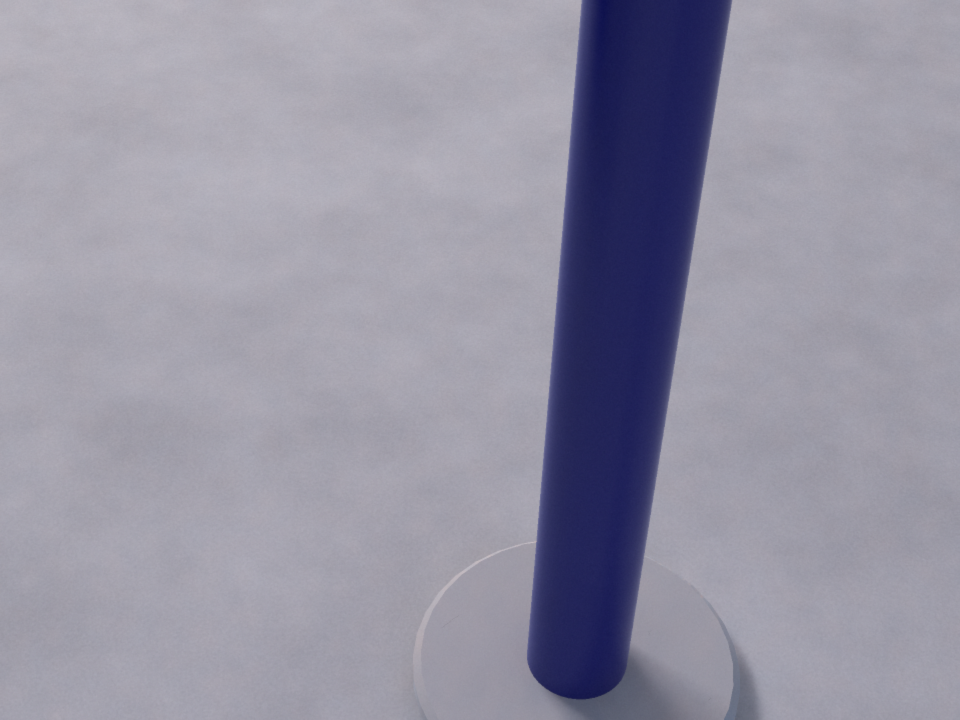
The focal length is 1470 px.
- How far does the point at (x=596, y=279) sit from the point at (x=215, y=168)? (Unit: mm) Format: JSON
- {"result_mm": 298}
- How far does the point at (x=455, y=284) sit from the point at (x=585, y=600)? (Unit: mm) Format: JSON
- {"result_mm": 182}
- How far does the point at (x=658, y=576) sit from the point at (x=647, y=447)? (Unit: mm) Format: JSON
- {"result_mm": 94}
- The point at (x=585, y=600) is how far from the camera? (Unit: mm) Format: JSON
- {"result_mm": 338}
- Which one is farther, camera-wise: the point at (x=647, y=447) or the point at (x=658, y=576)? Format: JSON
- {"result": "point at (x=658, y=576)"}
